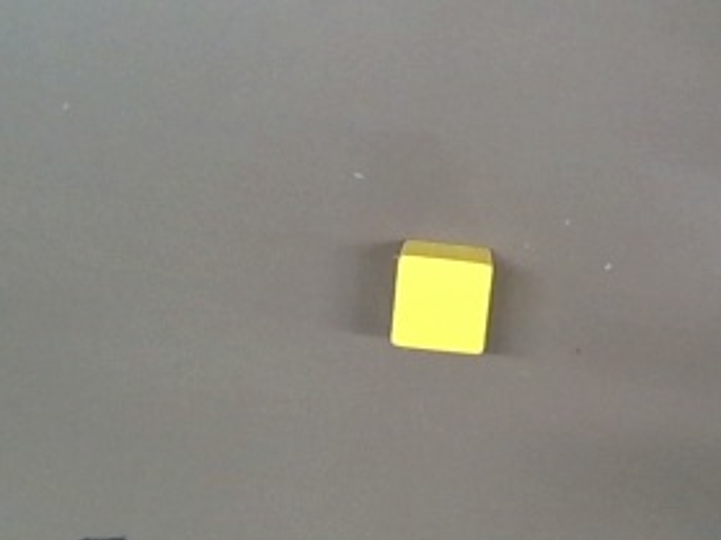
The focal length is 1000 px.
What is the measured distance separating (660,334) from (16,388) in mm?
378

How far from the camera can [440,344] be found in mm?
534

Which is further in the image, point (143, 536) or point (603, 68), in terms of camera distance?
point (143, 536)

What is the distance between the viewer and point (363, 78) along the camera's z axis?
1.840 feet

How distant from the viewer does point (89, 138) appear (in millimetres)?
586

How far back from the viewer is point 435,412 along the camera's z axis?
596 mm

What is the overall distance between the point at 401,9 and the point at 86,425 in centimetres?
30.6

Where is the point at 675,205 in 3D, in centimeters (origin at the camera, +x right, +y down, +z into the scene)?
(18.1, -3.7, 55.5)

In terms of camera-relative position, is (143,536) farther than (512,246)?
Yes

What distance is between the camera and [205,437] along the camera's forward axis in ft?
2.018

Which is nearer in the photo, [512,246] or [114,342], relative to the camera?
[512,246]

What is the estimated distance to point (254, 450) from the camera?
0.614 metres

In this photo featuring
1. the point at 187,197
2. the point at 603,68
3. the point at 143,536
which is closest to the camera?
the point at 603,68

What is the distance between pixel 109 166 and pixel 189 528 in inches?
8.70

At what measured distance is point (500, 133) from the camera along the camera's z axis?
55.8 cm

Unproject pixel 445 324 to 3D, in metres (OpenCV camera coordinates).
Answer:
(0.046, 0.028, 0.531)

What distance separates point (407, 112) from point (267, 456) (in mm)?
220

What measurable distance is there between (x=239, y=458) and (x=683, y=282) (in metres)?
0.282

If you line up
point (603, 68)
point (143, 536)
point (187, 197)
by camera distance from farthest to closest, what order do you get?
point (143, 536), point (187, 197), point (603, 68)

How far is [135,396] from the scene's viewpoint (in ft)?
2.016

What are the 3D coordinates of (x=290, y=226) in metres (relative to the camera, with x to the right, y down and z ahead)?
(-0.038, -0.026, 0.583)

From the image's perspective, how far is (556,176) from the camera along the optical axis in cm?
55.9

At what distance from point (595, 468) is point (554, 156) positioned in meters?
0.189
